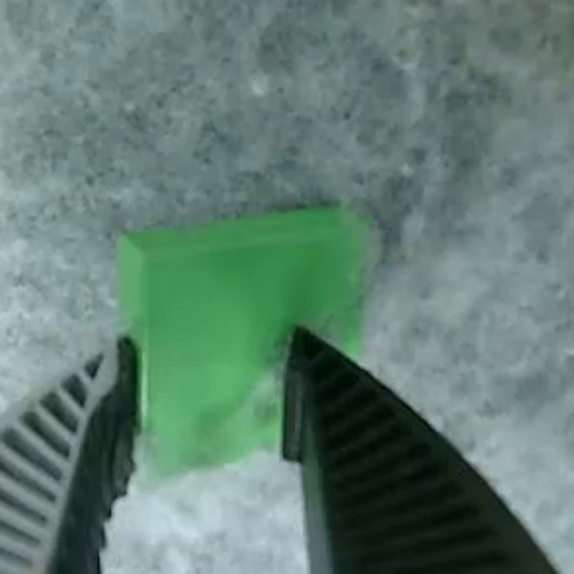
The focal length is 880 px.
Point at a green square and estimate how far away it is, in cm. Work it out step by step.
Location: (241, 334)
Edge pixels: (237, 216), (270, 450)
Size in pixels = √((270 - 237)² + (450 - 216)²) = 236 px
Actual size ≈ 3.7 cm
Distance from the camera = focal length × actual size / size in pixels = 880 × 3.7 / 236 = 13.8 cm
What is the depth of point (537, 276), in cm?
12.8
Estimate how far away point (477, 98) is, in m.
0.12
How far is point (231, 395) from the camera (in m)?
0.13
